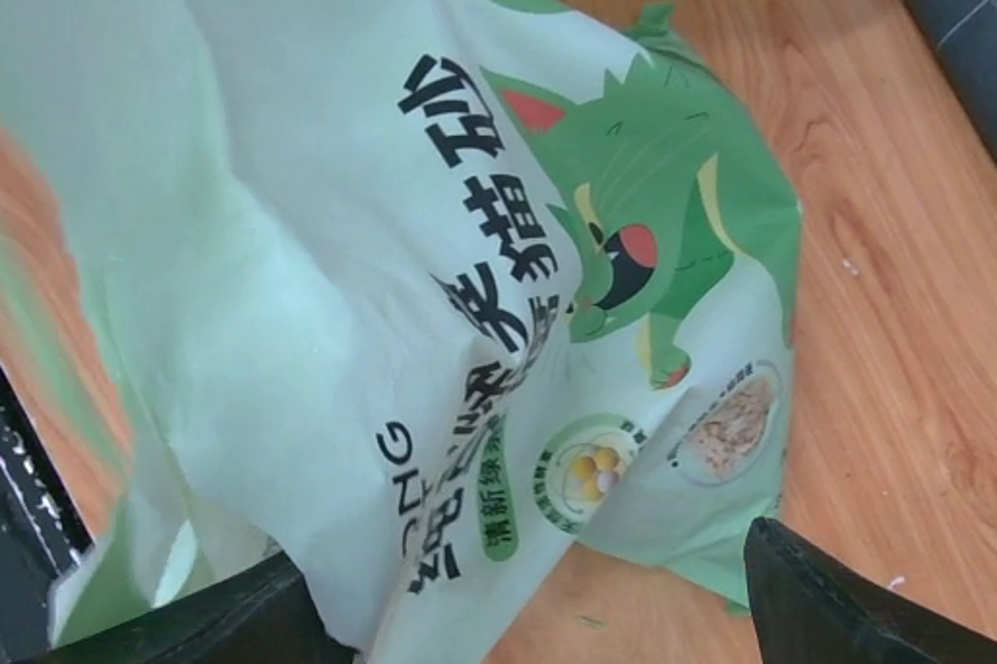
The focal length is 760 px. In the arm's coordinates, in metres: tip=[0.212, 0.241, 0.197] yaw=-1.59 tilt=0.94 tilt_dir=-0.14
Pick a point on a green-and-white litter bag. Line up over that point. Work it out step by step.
Green-and-white litter bag: at (434, 252)
Going straight down, the gripper lands at: (531, 525)
Gap right in the image ≈ -0.025 m
Gap up in the image ≈ 0.059 m
Image right, in the arm's axes = (cos(yaw), sin(yaw)) = (cos(-1.59), sin(-1.59)) = (-0.019, -1.000)
Image up, in the arm's axes = (-sin(yaw), cos(yaw)) = (1.000, -0.019)
Move = gap right × image right + gap up × image up = -0.025 × (-0.019, -1.000) + 0.059 × (1.000, -0.019) = (0.059, 0.024) m
Target = tip + move = (0.212, 0.241) + (0.059, 0.024) = (0.271, 0.265) m
Distance to move = √(0.059² + 0.024²) = 0.064 m
Lined up to begin with (within 0.02 m)? 0.064 ≥ 0.02, so no
